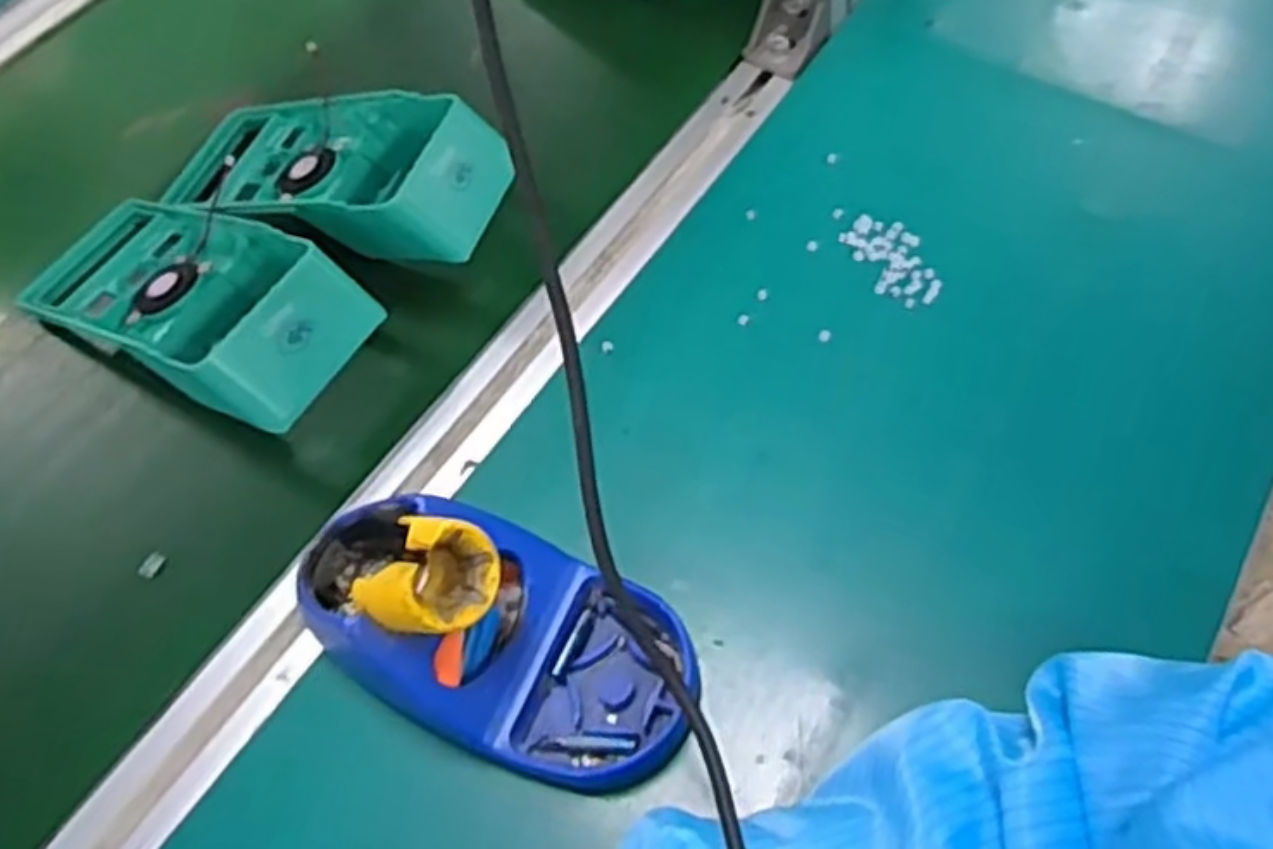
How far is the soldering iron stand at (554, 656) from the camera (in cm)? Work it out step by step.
Endpoints: (315, 544), (687, 735)
Real size: about 15.3 cm
Size in pixels = sqrt((687 - 315)^2 + (735 - 544)^2) = 418 px
Focal length: about 1020 px
Distance from the camera = focal length * real size / size in pixels = 1020 * 15.3 / 418 = 37.3 cm
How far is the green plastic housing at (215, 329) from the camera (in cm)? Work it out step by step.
Endpoints: (86, 233), (343, 368)
Real size: about 14.0 cm
Size in pixels = sqrt((343 - 86)^2 + (368 - 233)^2) = 290 px
Distance from the camera = focal length * real size / size in pixels = 1020 * 14.0 / 290 = 49.2 cm
